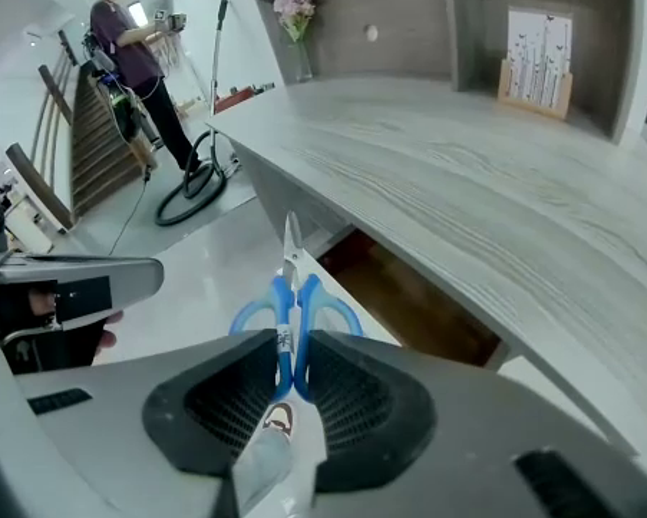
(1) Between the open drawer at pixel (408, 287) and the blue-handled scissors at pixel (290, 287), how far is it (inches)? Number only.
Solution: 6.2
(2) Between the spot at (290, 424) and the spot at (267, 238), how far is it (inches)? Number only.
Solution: 34.5
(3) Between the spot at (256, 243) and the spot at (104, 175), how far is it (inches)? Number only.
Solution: 101.2
